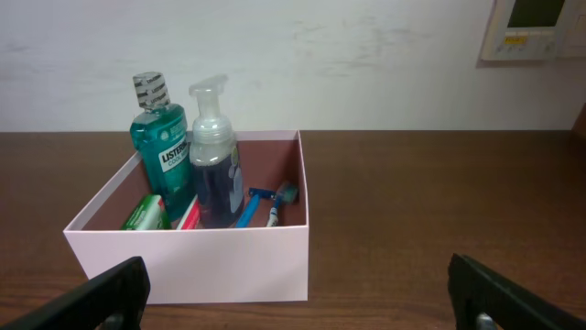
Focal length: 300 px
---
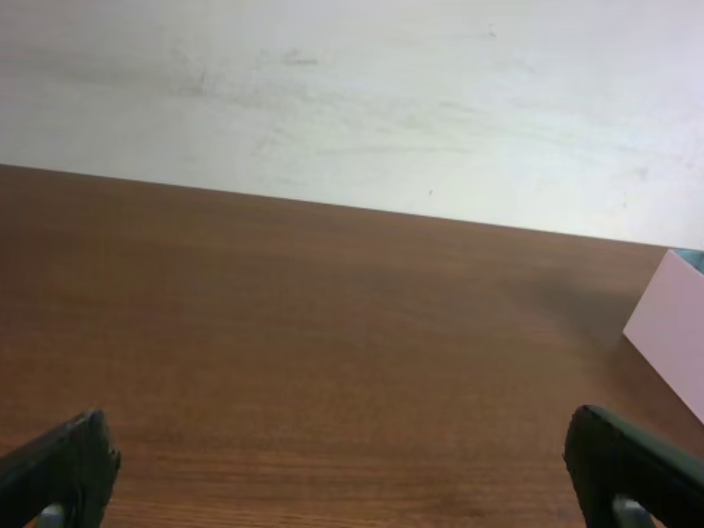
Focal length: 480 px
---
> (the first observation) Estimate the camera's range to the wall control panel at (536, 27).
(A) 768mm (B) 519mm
B
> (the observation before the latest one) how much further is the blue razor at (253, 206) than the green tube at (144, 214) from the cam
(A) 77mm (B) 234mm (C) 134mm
A
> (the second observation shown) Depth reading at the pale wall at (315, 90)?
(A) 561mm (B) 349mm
A
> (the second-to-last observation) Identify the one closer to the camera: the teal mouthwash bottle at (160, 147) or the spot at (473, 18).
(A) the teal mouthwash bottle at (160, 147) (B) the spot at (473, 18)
A
